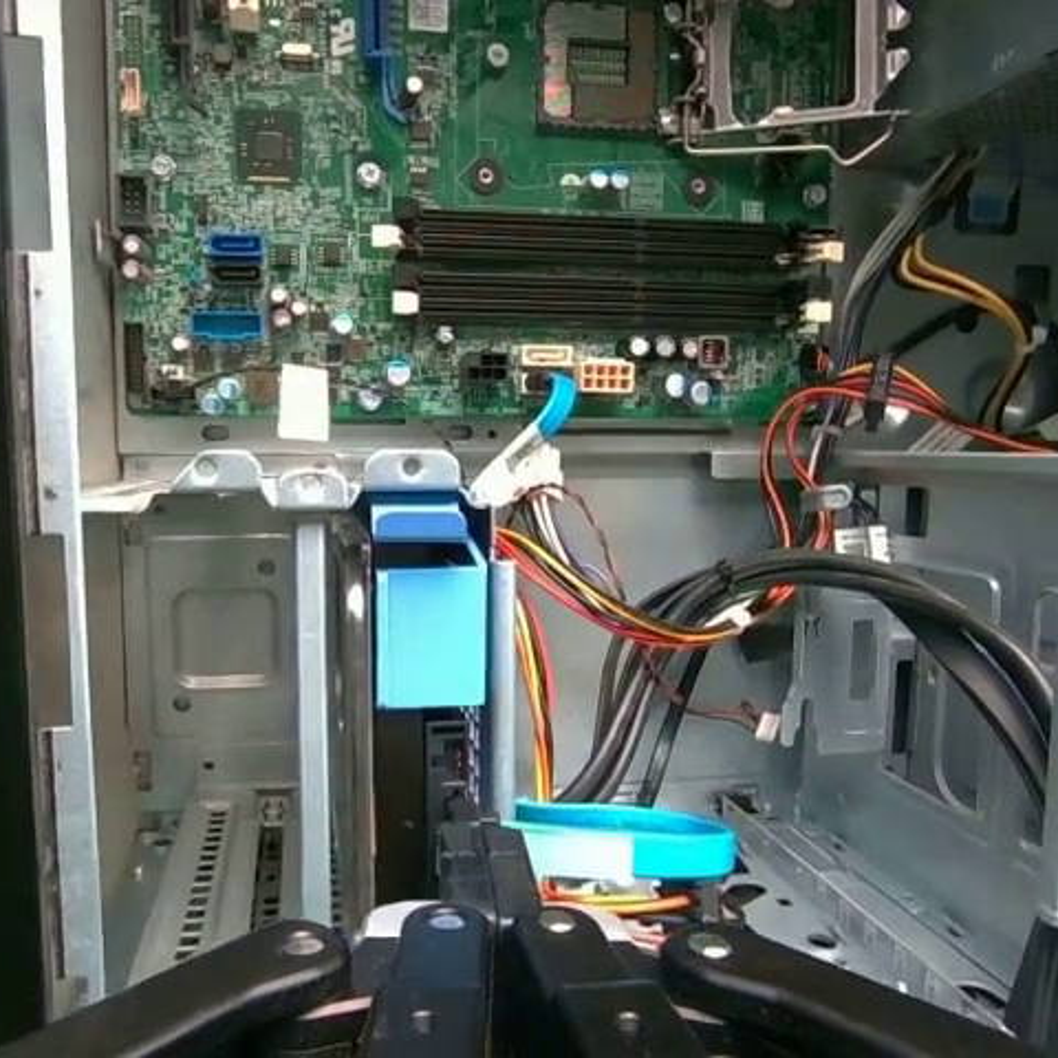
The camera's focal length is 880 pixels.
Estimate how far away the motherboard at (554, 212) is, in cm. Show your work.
Actual span ≈ 24.4 cm
Edges: (115, 212), (825, 212)
Span in pixels = 825 - 115 = 710 px
Distance = focal length × actual span / span in pixels = 880 × 24.4 / 710 = 30.2 cm
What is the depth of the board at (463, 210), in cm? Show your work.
Actual span ≈ 24.3 cm
Edges: (117, 205), (824, 216)
Span in pixels = √((824 - 117)² + (216 - 205)²) = 707 px
Distance = focal length × actual span / span in pixels = 880 × 24.3 / 707 = 30.2 cm
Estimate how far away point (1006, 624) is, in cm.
23.6
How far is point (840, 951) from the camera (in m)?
0.244
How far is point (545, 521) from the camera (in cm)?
30.3
